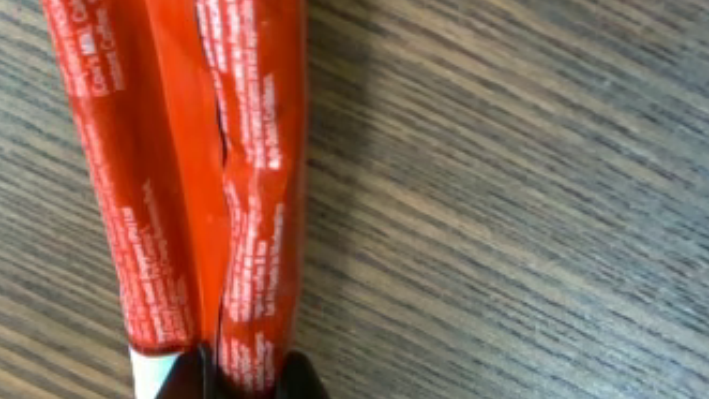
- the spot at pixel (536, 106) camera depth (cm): 8.0
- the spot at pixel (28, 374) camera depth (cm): 11.0
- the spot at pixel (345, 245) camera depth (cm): 9.2
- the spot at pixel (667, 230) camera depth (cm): 8.8
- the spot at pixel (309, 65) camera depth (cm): 7.9
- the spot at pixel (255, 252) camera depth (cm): 8.1
